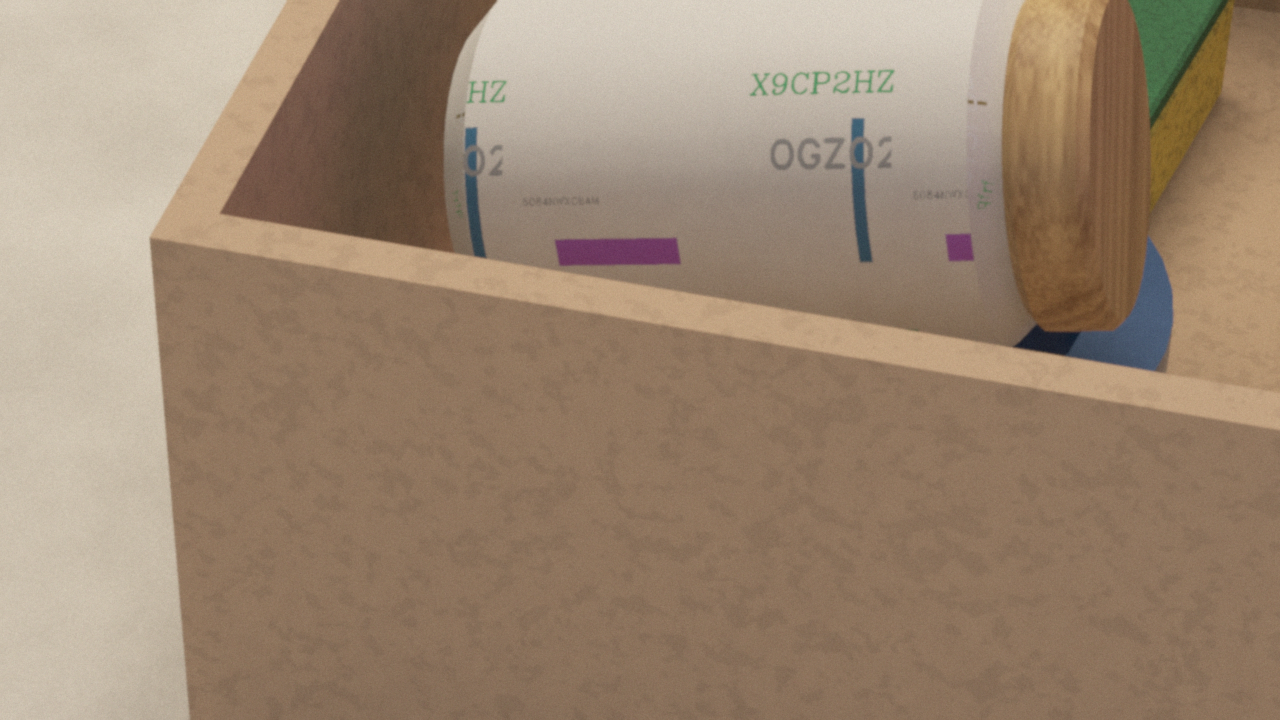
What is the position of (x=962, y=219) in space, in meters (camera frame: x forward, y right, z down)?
(0.634, 0.054, -0.024)

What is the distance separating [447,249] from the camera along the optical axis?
775 mm

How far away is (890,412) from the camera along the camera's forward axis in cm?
59.4

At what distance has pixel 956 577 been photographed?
61.3 cm

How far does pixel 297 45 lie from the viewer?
2.141 feet

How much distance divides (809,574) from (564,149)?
0.293 feet

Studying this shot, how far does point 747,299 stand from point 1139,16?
19.0 cm

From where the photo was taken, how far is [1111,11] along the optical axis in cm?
64.8

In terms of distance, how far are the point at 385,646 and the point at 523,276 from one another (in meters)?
0.086

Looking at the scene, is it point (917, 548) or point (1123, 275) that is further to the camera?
point (1123, 275)

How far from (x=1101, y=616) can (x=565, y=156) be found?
124mm

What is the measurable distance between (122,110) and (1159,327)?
257mm

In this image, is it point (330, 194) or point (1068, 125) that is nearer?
point (1068, 125)

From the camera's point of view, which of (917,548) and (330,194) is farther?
(330,194)

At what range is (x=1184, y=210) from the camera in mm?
814

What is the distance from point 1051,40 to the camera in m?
0.636

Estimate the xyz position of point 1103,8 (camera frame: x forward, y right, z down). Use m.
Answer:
(0.643, 0.079, -0.060)

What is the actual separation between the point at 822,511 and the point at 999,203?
6.5 centimetres

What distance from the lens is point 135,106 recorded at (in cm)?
84.3

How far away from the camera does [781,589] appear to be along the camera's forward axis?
2.047ft

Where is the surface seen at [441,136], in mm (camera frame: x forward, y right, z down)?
(753, -40, -45)
